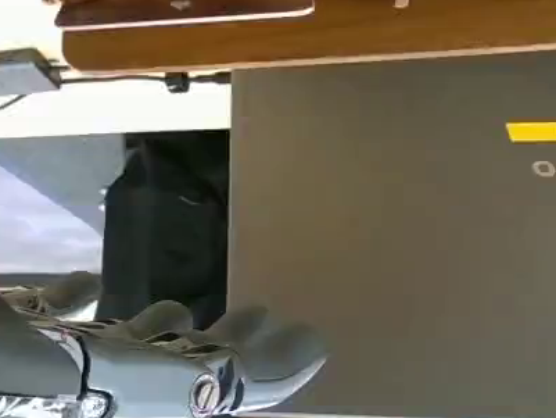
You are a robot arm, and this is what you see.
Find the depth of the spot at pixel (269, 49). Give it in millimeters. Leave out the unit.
162
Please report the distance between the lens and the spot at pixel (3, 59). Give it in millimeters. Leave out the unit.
417
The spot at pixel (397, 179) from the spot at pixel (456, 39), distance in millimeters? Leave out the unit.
153
